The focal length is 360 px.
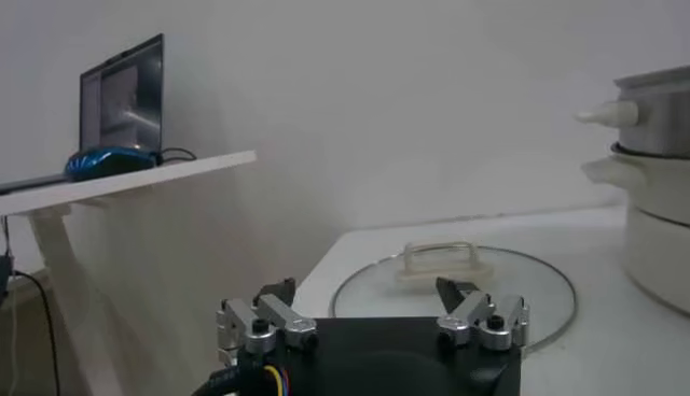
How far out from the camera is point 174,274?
945mm

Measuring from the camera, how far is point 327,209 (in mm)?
795

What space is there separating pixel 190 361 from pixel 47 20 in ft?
3.16

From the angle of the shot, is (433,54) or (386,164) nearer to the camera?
(433,54)

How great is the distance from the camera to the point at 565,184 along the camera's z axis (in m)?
0.66

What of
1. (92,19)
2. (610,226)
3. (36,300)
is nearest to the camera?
(610,226)

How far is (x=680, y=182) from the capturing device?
0.29 m

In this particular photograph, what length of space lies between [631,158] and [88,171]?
1.836 ft

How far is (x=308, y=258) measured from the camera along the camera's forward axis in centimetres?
83.5

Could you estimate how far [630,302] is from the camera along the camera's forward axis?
1.160ft

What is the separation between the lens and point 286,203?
0.82m

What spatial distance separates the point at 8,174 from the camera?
1048 millimetres

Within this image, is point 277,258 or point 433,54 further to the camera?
point 277,258

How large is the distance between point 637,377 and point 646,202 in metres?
0.16

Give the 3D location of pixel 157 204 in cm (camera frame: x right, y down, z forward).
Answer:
(-47.9, 0.3, 90.6)

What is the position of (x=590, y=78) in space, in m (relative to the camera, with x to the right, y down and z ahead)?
(0.425, -0.218, 0.610)

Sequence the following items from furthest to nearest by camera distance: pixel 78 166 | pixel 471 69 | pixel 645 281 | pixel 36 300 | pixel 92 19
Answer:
pixel 36 300 > pixel 92 19 > pixel 471 69 > pixel 78 166 > pixel 645 281

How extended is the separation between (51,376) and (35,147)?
67.7 centimetres

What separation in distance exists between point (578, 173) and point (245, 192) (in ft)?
2.27

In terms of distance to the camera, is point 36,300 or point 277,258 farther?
point 36,300

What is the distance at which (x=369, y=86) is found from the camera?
2.333ft

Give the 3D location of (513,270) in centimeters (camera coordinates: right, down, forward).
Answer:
(21.8, 8.7, 45.9)

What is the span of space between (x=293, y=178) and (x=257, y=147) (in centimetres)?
10.8
